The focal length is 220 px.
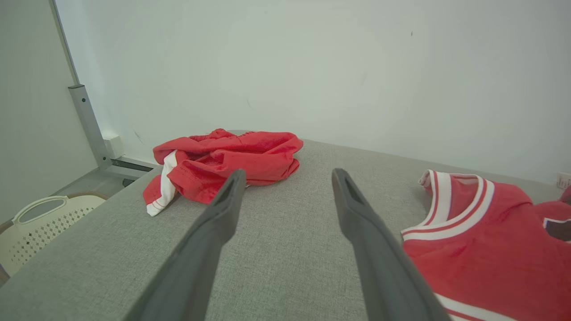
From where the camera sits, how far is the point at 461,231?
0.228 m

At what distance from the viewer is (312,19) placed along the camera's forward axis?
53.1 cm

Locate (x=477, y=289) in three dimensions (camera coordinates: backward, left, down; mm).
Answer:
(-184, -170, 106)

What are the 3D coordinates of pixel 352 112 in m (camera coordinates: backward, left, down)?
(-0.603, -0.184, -0.160)

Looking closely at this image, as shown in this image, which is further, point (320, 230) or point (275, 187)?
point (275, 187)

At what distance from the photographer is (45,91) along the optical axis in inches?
24.15

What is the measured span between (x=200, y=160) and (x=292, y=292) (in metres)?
0.198

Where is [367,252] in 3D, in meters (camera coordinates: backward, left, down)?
(-0.071, -0.027, 0.027)

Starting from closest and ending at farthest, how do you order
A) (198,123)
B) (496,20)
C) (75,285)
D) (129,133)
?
(75,285) < (496,20) < (198,123) < (129,133)

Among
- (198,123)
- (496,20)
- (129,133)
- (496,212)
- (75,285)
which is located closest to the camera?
(75,285)

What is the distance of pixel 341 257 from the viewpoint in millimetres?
229

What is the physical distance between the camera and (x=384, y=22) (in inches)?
19.63

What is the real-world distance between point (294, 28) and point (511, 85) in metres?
0.540

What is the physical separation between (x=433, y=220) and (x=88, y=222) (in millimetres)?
434

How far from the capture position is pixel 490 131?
543 mm

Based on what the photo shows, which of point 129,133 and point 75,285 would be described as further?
point 129,133

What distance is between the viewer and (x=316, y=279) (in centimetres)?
20.9

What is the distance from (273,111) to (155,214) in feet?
1.540

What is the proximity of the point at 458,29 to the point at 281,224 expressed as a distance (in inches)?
23.09

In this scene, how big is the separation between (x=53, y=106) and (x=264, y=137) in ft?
2.572

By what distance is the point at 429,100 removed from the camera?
0.546m

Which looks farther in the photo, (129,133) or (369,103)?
(129,133)

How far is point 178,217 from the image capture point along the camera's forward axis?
267 millimetres
